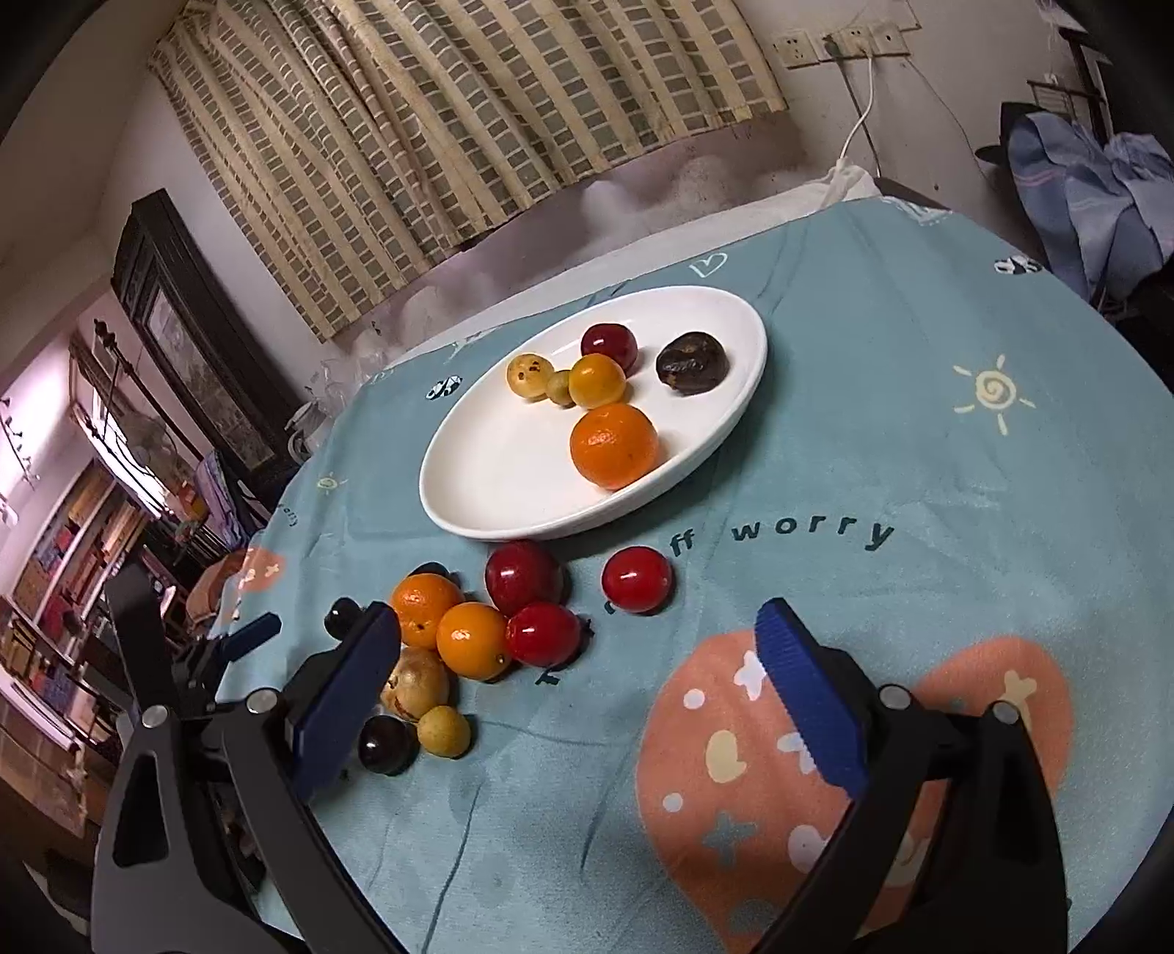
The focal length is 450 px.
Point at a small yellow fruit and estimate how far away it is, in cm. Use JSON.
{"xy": [442, 733], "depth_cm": 17.2}
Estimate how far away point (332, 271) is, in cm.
105.4
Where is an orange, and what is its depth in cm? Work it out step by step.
Location: (613, 439)
Endpoints: (575, 466), (651, 424)
Apparent size = √((651 − 575)² + (466 − 424)²) = 87 px
Physical size ≈ 4.5 cm
Depth = focal length × physical size ÷ apparent size = 450 × 4.5 ÷ 87 = 23.3 cm
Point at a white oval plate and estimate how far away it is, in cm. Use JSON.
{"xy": [499, 475], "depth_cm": 32.0}
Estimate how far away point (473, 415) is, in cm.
37.5
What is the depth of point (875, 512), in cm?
15.5
